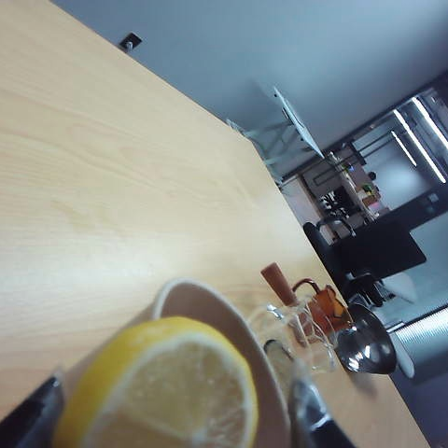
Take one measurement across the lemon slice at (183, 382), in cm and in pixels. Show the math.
Physical size ≈ 4.3 cm
Edge pixels: (79, 382), (252, 382)
Apparent size = 252 − 79 = 173 px
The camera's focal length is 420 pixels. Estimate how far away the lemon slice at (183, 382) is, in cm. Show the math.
Depth = focal length × physical size / apparent size = 420 × 4.3 / 173 = 10.4 cm
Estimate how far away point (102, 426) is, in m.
0.086
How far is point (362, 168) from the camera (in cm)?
524.8
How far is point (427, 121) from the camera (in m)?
4.764
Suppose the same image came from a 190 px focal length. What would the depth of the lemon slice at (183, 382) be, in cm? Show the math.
Depth = focal length × physical size / apparent size = 190 × 4.3 / 173 = 4.7 cm
